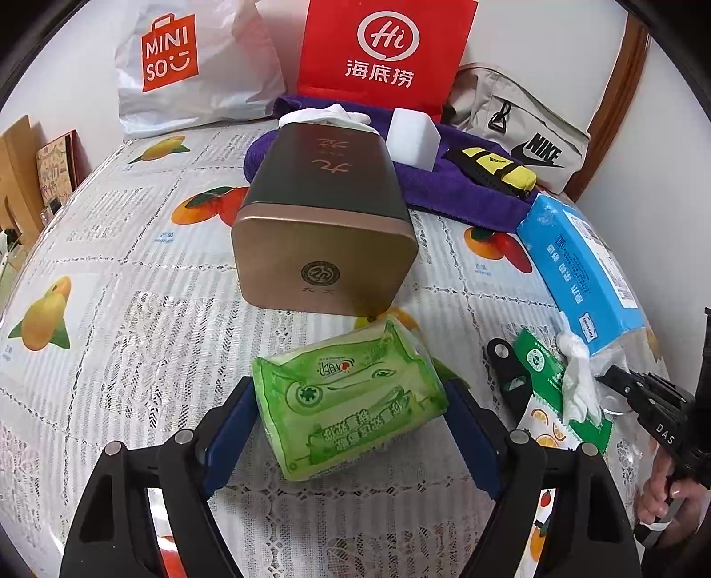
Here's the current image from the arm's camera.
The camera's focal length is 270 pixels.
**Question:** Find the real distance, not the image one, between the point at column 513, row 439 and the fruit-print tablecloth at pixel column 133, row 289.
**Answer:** approximately 203 mm

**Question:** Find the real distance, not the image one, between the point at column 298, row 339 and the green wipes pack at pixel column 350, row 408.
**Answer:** approximately 54 mm

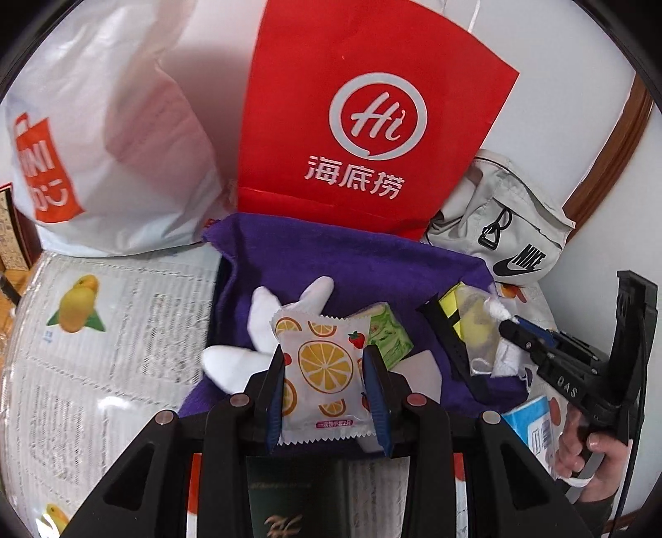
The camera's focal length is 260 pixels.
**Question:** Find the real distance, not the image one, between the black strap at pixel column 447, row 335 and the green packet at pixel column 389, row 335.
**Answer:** approximately 88 mm

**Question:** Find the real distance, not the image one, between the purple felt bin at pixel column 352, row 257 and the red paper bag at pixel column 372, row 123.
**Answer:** approximately 141 mm

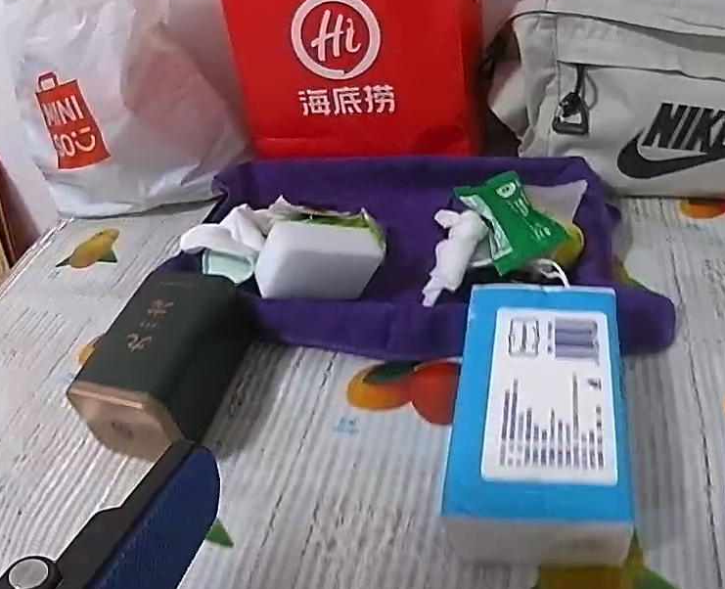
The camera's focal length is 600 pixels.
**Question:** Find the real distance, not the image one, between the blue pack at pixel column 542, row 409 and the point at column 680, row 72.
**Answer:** approximately 340 mm

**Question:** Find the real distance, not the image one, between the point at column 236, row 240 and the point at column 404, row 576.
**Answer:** approximately 277 mm

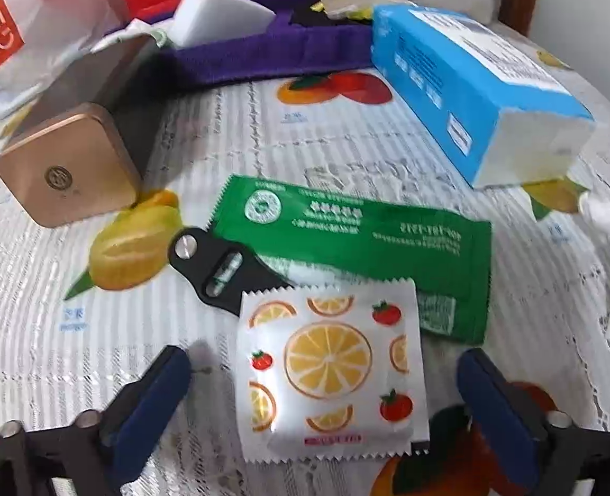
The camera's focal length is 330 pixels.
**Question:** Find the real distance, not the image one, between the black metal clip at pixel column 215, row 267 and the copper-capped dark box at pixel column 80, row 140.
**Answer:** approximately 91 mm

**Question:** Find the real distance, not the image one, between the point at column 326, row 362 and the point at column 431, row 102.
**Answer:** approximately 155 mm

